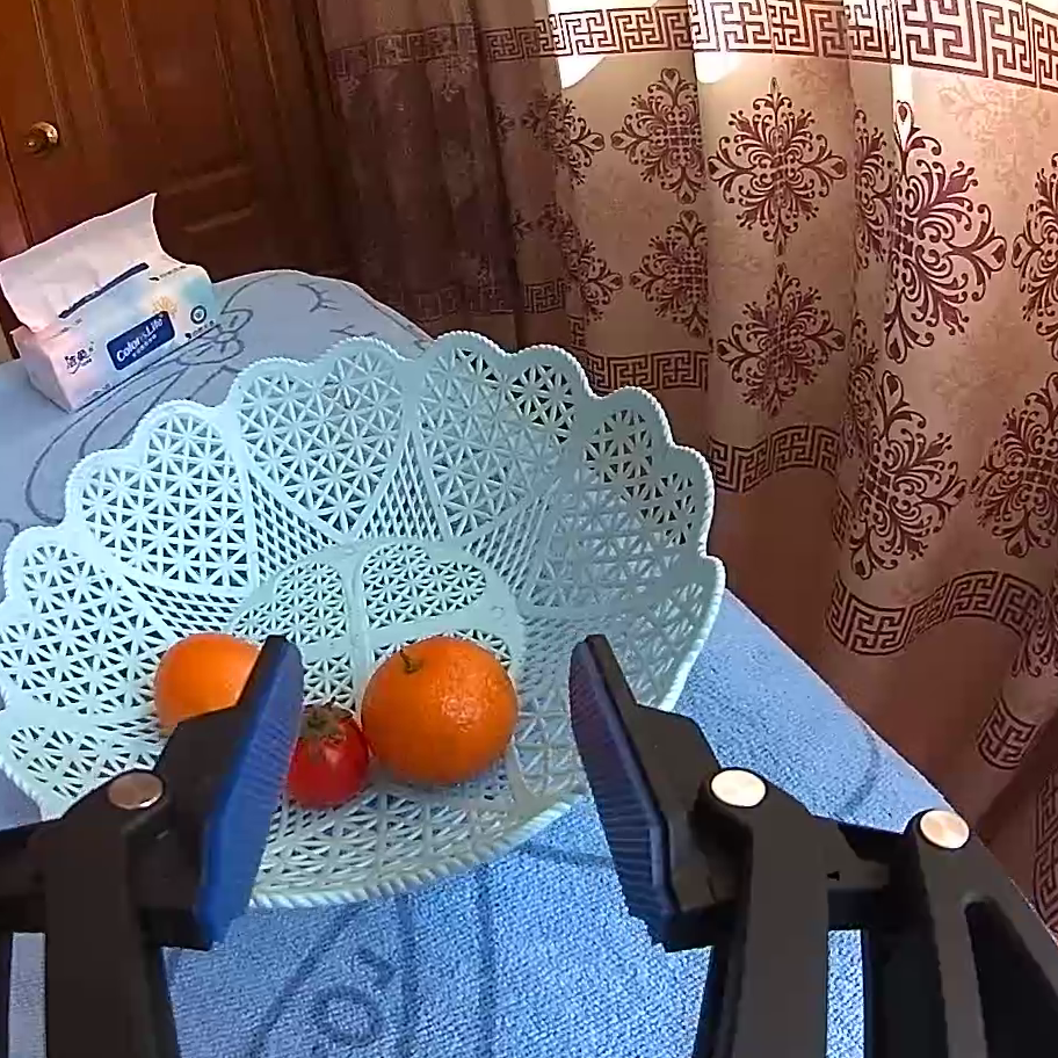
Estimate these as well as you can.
**Question:** Which side of the red tomato at pixel x=331, y=755 do I nudge, left or right, so it ends up farther from the middle of the image?
**Answer:** right

**Question:** Claim one says the tissue box at pixel x=118, y=325 is the smaller object; claim two says the orange at pixel x=440, y=702 is the smaller object. Which is right, claim one or claim two?
**Answer:** claim two

